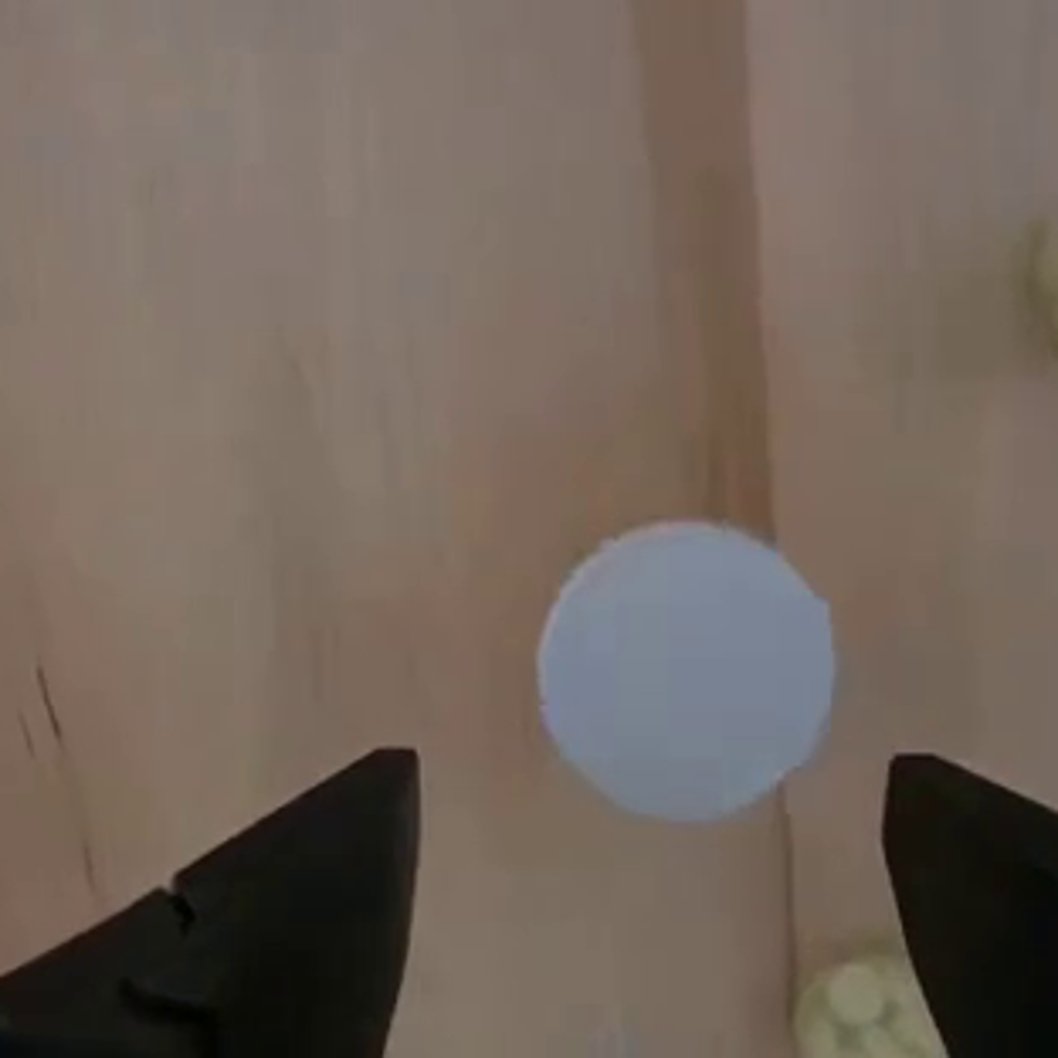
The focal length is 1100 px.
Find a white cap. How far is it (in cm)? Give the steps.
Pixel: (683, 656)
Edge pixels: (686, 523), (686, 818)
Span in the image = 818 - 523 = 295 px
Actual span: about 2.8 cm
Depth = focal length * actual span / span in the image = 1100 * 2.8 / 295 = 10.4 cm
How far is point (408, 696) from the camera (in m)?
0.166
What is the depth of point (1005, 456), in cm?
16.1
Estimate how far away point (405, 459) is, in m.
0.161
